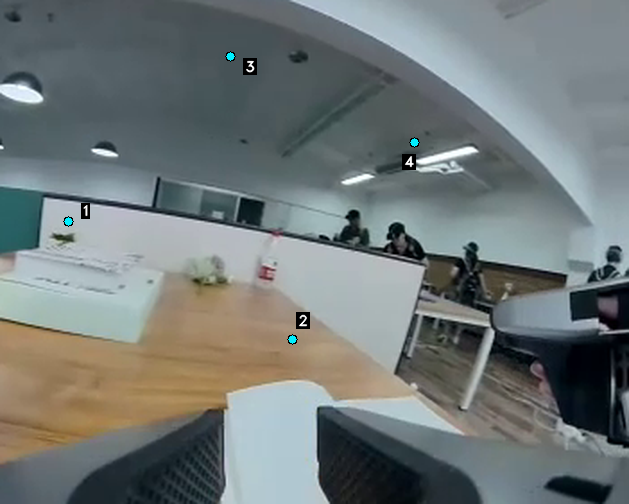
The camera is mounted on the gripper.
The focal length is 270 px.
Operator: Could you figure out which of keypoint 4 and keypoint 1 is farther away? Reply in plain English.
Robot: Given keypoint 4 and keypoint 1, the farther one from the lens is keypoint 4.
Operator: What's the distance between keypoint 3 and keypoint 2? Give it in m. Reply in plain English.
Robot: The straight-line distance between keypoint 3 and keypoint 2 is 3.88m.
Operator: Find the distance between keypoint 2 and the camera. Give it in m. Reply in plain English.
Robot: From the viewpoint of this photo, keypoint 2 is 0.51m away.
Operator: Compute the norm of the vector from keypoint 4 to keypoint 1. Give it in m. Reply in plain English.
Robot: A straight line from keypoint 4 to keypoint 1 would be 5.31m long.
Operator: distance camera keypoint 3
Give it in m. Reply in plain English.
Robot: The scene depth at keypoint 3 is 3.06m.
